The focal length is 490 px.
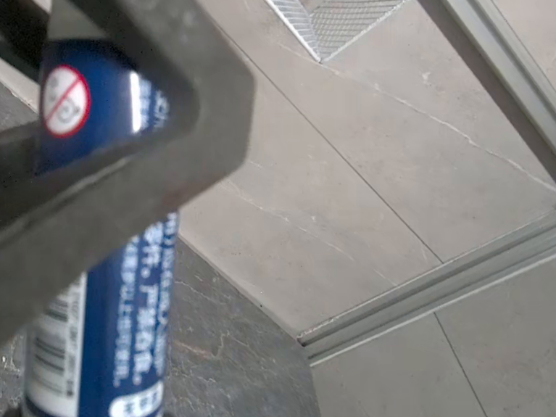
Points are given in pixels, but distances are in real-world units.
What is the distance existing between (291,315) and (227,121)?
2.669 ft

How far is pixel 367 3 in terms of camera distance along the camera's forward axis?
48.7cm

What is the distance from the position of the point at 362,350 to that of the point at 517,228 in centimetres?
26.3

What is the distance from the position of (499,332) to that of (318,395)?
25.7 centimetres

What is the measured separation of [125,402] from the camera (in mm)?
77

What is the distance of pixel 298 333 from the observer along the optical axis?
2.943ft

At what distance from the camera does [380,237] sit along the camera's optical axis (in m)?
0.795

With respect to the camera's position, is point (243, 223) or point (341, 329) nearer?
point (243, 223)

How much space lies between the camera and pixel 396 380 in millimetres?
817

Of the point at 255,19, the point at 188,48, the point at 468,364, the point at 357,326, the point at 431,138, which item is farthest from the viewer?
the point at 357,326

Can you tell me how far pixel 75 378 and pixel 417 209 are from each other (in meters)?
0.728

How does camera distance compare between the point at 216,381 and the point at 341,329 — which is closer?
the point at 216,381

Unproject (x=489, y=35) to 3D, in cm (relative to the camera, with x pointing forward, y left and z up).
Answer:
(60.8, -20.3, 17.2)

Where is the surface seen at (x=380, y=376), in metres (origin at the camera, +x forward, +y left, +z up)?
(0.832, -0.127, -0.223)

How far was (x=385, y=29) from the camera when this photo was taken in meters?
0.606

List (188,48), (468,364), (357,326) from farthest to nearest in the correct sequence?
(357,326), (468,364), (188,48)

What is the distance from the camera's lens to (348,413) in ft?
2.708

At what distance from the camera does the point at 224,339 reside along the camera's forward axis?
65.7 cm

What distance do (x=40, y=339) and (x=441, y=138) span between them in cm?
68.1

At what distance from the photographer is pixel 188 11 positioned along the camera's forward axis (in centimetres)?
6.1

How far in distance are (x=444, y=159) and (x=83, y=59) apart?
699mm

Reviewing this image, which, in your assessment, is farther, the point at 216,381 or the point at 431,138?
the point at 431,138

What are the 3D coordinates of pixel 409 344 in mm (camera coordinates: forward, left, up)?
(836, -166, -178)
